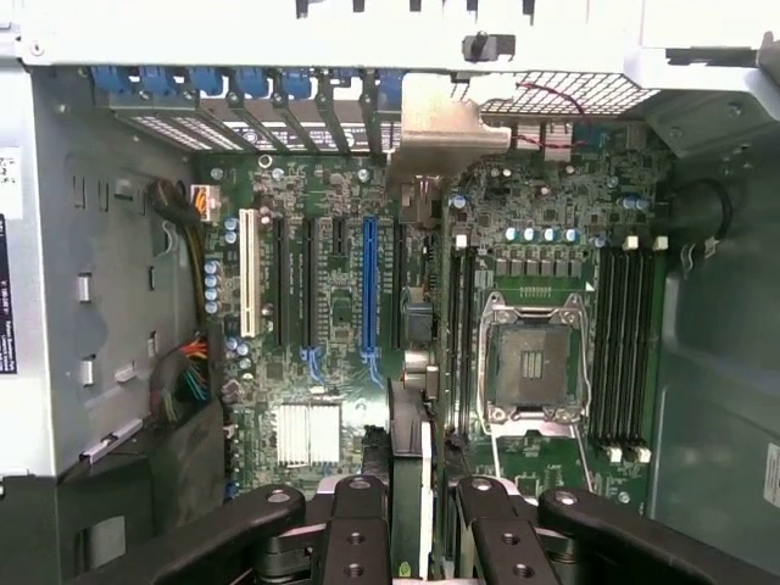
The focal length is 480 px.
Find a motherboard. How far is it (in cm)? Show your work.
Pixel: (516, 280)
Endpoints: (206, 297), (659, 318)
Size in pixels = sqrt((659 - 206)^2 + (318 - 297)^2) = 453 px
Actual size ≈ 31.7 cm
Distance from the camera = focal length * actual size / size in pixels = 480 * 31.7 / 453 = 33.6 cm
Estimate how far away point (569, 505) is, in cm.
9.7
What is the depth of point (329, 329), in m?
0.337
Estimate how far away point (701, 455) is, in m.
0.294
